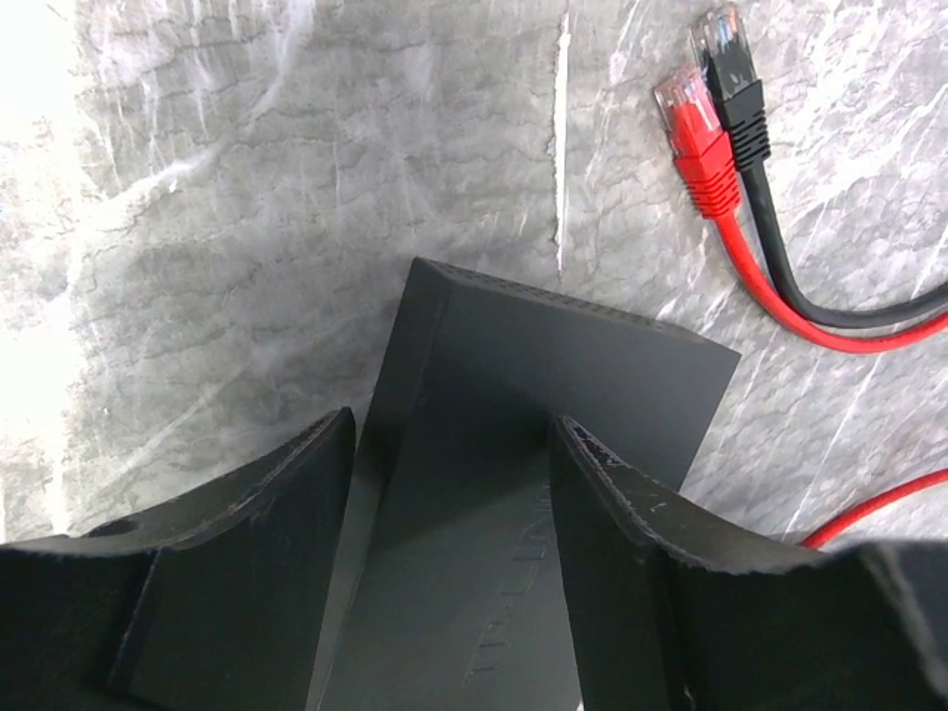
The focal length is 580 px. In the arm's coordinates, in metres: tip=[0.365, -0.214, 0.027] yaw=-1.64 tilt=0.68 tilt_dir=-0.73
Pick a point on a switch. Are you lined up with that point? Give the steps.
Switch: at (504, 445)
Spot straight below the gripper: (449, 427)
Gap right in the picture ≈ 0.011 m
Gap up in the picture ≈ -0.002 m
Picture right, in the arm's axes = (cos(yaw), sin(yaw)) = (cos(-1.64), sin(-1.64)) = (-0.069, -0.998)
Picture up, in the arm's axes = (-sin(yaw), cos(yaw)) = (0.998, -0.069)
Move = gap right × picture right + gap up × picture up = 0.011 × (-0.069, -0.998) + (-0.002) × (0.998, -0.069) = (-0.003, -0.011) m
Target = tip + move = (0.365, -0.214) + (-0.003, -0.011) = (0.362, -0.225) m
Distance to move = √((-0.003)² + (-0.011)²) = 0.011 m
Lined up (within 0.02 m)? 0.011 < 0.02, so yes
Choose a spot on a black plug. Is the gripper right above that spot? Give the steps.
Black plug: at (729, 67)
Spot straight below the gripper: (449, 427)
Gap right in the picture ≈ 0.083 m
Gap up in the picture ≈ 0.088 m
Picture right, in the arm's axes = (cos(yaw), sin(yaw)) = (cos(-1.64), sin(-1.64)) = (-0.069, -0.998)
Picture up, in the arm's axes = (-sin(yaw), cos(yaw)) = (0.998, -0.069)
Move = gap right × picture right + gap up × picture up = 0.083 × (-0.069, -0.998) + 0.088 × (0.998, -0.069) = (0.082, -0.089) m
Target = tip + move = (0.365, -0.214) + (0.082, -0.089) = (0.447, -0.303) m
Distance to move = √(0.082² + (-0.089)²) = 0.121 m
Lined up (within 0.02 m)? 0.121 ≥ 0.02, so no
